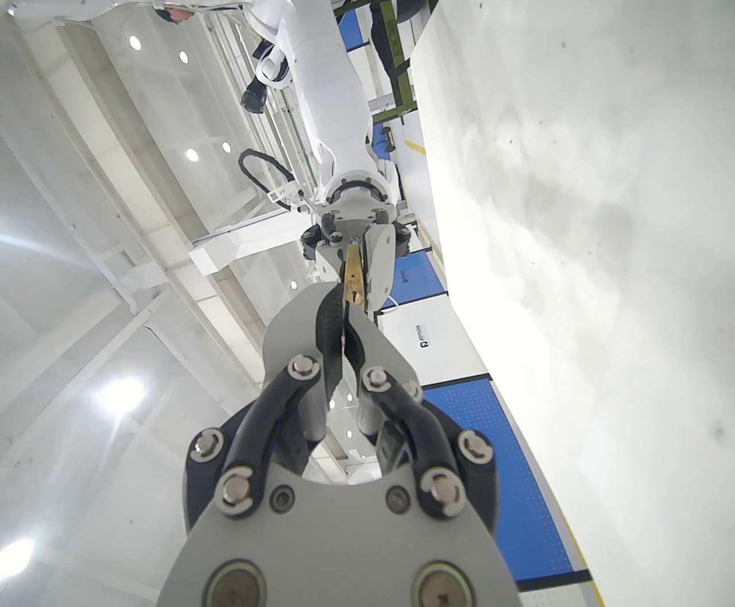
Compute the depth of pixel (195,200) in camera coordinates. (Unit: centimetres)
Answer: Roughly 407.0 centimetres.
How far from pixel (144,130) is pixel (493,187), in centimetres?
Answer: Approximately 469.5 centimetres.
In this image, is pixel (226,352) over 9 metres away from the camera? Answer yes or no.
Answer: no
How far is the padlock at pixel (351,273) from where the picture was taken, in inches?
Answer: That's 6.2 inches.
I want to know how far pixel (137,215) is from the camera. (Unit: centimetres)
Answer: The depth is 328.9 centimetres.
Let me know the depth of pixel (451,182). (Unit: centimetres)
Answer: It's 48.0 centimetres away.
